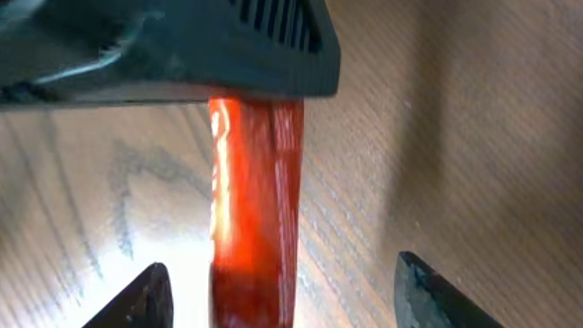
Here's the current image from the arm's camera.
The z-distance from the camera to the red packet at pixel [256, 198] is 4 in.
